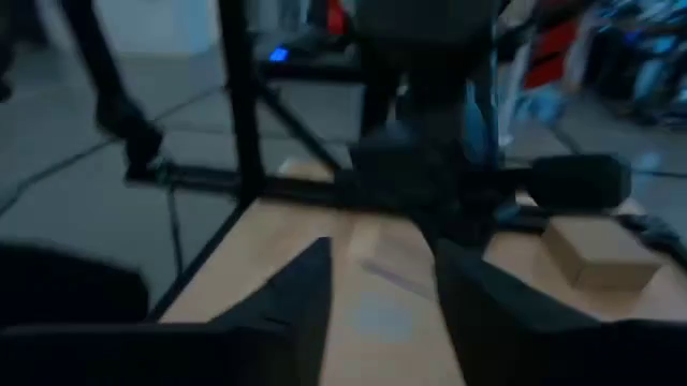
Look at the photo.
dist the spot at [28, 226] to the spot at [158, 137], in m? Answer: About 1.64 m.
Is the spot at [632, 26] or the spot at [483, 330] the nearer one? Answer: The spot at [483, 330].
What's the length of the vector from the spot at [399, 285] to the spot at [483, 330], in m? Answer: About 0.43 m.
At what distance from the camera does the spot at [399, 285] appear, in m? Answer: About 0.49 m.
is the spot at [170, 40] further away than 7.3 m from cam
Write 1 for yes and 0 for no. Answer: 0
